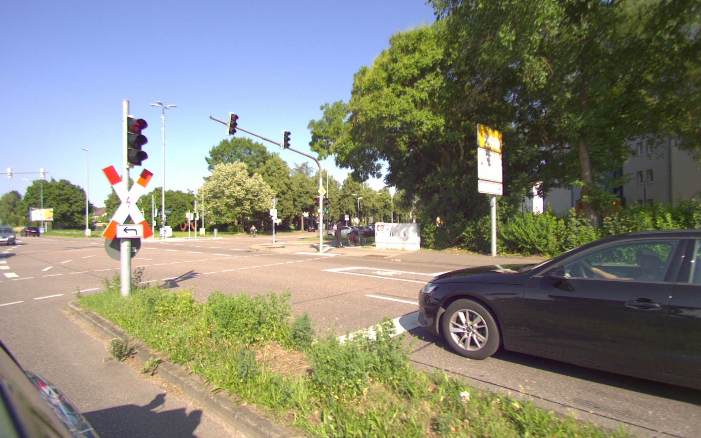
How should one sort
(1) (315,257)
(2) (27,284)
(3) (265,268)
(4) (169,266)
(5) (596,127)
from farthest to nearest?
1. (1) (315,257)
2. (5) (596,127)
3. (4) (169,266)
4. (3) (265,268)
5. (2) (27,284)

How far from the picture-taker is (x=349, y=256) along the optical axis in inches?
728

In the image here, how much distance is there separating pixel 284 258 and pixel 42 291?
34.9ft

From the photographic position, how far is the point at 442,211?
1893 centimetres

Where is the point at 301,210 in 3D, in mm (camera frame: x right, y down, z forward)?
(-9387, -1538, 78200)

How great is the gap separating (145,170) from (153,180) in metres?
0.21

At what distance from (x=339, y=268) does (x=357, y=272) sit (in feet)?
5.33

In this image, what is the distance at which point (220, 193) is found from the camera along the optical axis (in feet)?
185

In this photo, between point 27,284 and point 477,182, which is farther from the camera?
point 477,182

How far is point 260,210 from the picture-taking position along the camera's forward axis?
59.7 m

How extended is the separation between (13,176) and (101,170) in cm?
3658

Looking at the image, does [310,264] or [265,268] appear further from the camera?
[310,264]

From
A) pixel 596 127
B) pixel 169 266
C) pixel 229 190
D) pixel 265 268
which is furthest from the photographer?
pixel 229 190

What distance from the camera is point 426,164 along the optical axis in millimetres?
21331

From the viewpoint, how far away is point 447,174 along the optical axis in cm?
1895

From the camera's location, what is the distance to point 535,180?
18.7m

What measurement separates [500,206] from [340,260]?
26.0 feet

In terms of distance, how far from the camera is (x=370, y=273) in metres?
11.6

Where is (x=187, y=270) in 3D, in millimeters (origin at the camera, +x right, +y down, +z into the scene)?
(-5308, 1723, 12264)

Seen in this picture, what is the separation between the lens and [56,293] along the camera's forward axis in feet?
25.3

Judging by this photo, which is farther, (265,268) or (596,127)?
(596,127)

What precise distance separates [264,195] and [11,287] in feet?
163

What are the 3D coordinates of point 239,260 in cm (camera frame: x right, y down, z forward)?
(-486, 189, 1682)
